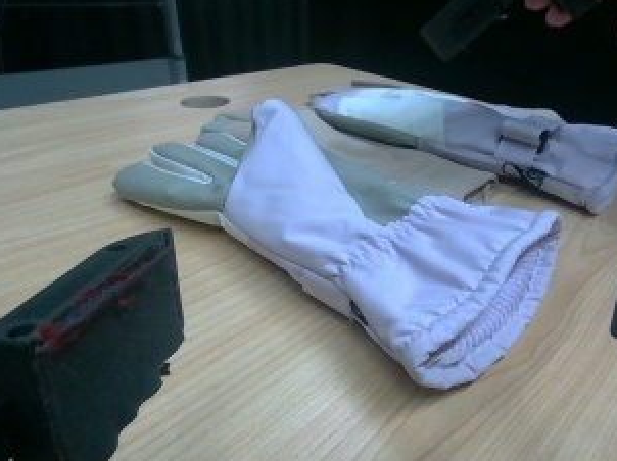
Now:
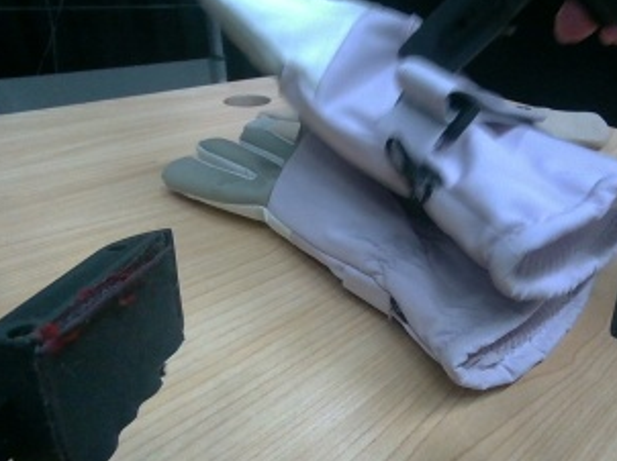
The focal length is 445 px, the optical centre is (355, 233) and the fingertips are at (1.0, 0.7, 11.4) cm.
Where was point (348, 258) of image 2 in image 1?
[306, 261]
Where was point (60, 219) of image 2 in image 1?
[0, 230]
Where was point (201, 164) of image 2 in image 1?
[154, 169]
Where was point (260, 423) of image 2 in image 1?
[218, 435]
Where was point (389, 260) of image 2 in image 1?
[347, 262]
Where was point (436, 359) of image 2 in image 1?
[397, 359]
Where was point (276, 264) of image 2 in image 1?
[234, 270]
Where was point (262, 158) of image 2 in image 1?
[219, 161]
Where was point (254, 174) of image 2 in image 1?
[209, 178]
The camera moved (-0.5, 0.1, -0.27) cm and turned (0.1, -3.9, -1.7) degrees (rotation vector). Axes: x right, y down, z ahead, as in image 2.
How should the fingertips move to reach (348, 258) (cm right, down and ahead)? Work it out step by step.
Match in image 1: (306, 261)
Lens distortion: small
Without the rotation = (306, 261) rotated by (-0.1, 3.9, 1.7) degrees = (336, 261)
Shift in x = 336 - 348 = -12 px
Pixels from centre = 336 - 355 = -19 px
Depth = (focal length * move right - pixels from centre * move ahead) / shift = (445 * (-0.5) - (-19) * (-0.27)) / (-12) = (-222.5 - 5.13) / (-12) = -227.63 / (-12) = 19.0 cm
Right of the camera = (x - centre x) * depth / focal length = (348 - 355) * 19.0 / 445 = -0.3 cm
Down from the camera = (y - centre y) * depth / focal length = (258 - 233) * 19.0 / 445 = 1.1 cm
From the fingertips = (right, down, depth) - fingertips = (-0.3, 1.1, 19.0) - (1.0, 0.7, 11.4) = (-1.3, 0.4, 7.6) cm
Is that point where the fingertips would close? no
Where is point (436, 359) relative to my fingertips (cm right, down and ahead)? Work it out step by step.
Match in image 1: (397, 359)
Lens distortion: small
Without the rotation = (397, 359) rotated by (-0.1, 3.9, 1.7) degrees = (424, 363)
Shift in x = 424 - 436 = -12 px
Pixels from centre = 424 - 355 = 69 px
Depth = (focal length * move right - pixels from centre * move ahead) / shift = (445 * (-0.5) - 69 * (-0.27)) / (-12) = (-222.5 - (-18.63)) / (-12) = -203.87 / (-12) = 17.0 cm
Right of the camera = (x - centre x) * depth / focal length = (436 - 355) * 17.0 / 445 = 3.1 cm
Down from the camera = (y - centre y) * depth / focal length = (359 - 233) * 17.0 / 445 = 4.8 cm
From the fingertips = (right, down, depth) - fingertips = (3.1, 4.8, 17.0) - (1.0, 0.7, 11.4) = (2.1, 4.1, 5.6) cm
Is that point where the fingertips would close? no
